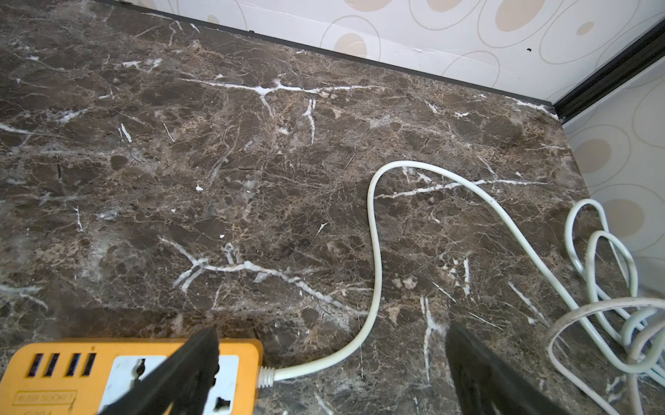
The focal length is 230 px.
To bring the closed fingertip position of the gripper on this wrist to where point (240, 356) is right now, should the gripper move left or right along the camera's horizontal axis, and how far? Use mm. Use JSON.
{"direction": "left", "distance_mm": 68}

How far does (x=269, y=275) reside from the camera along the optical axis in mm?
228

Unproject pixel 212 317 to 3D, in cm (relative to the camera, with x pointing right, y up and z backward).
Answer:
(-10.6, -9.4, -20.6)

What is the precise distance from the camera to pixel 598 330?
10.51 inches

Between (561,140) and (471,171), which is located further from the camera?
(561,140)

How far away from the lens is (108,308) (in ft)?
0.644

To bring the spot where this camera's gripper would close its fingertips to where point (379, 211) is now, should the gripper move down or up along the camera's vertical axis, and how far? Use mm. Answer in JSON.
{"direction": "up", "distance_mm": 42}

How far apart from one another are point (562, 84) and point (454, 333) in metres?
0.562

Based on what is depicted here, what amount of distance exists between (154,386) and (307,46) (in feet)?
1.374

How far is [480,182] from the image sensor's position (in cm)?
32.1

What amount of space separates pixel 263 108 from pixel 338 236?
0.606ft

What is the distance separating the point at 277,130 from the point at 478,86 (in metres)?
0.372

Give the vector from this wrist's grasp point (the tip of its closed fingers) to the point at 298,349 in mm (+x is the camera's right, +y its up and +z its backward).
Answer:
(-29, -72, -115)

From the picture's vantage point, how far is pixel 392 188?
29.1 centimetres

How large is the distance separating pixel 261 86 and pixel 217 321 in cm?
27.0

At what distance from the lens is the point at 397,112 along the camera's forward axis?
343 millimetres

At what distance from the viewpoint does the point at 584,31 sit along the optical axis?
1.151 ft

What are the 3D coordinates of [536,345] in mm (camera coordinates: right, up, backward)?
(219, -142, -249)

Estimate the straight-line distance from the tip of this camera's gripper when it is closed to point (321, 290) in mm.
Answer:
140

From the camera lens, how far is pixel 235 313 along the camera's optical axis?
211 millimetres

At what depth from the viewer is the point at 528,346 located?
0.247 metres

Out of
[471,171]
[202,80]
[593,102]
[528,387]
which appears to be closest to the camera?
[528,387]

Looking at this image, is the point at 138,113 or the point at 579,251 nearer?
the point at 138,113

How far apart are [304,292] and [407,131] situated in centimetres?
24.6

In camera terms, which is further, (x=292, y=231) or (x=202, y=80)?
(x=202, y=80)

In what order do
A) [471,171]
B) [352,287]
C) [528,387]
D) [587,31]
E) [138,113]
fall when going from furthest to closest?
[587,31]
[471,171]
[138,113]
[352,287]
[528,387]

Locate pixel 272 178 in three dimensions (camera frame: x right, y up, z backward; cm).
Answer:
(-6.8, 2.8, -26.7)
